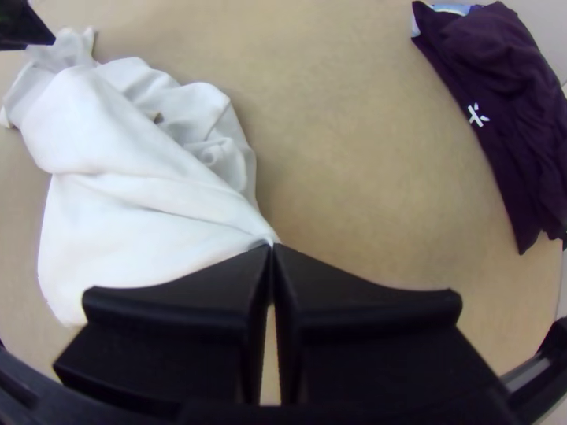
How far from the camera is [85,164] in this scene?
15.3 cm

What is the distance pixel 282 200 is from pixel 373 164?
0.088 meters

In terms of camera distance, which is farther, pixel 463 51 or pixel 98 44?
pixel 98 44

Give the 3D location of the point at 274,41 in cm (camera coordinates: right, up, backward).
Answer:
(-0.9, 19.1, -26.0)

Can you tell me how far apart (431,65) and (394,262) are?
0.784ft

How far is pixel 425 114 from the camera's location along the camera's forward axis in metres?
0.242

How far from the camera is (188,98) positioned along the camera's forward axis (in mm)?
204

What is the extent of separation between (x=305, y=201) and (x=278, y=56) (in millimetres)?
162

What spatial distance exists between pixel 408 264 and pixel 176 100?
0.242m

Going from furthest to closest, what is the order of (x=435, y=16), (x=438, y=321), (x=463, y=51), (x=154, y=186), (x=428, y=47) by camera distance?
(x=428, y=47) → (x=435, y=16) → (x=463, y=51) → (x=154, y=186) → (x=438, y=321)

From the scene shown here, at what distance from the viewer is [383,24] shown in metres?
0.271

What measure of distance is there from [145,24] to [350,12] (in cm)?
28.4

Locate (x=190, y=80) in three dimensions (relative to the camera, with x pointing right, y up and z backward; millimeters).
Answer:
(-97, 136, -247)

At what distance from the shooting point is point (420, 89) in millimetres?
249

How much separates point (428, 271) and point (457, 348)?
200mm

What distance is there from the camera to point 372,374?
1.36 inches

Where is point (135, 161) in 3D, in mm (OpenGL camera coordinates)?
(-94, 30, -151)

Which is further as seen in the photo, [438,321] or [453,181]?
[453,181]

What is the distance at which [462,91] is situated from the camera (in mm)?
226

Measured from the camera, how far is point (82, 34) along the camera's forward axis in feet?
0.882

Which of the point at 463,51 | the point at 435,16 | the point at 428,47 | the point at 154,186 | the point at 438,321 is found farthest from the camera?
the point at 428,47

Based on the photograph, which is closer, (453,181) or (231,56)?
(453,181)

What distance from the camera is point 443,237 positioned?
0.216 meters
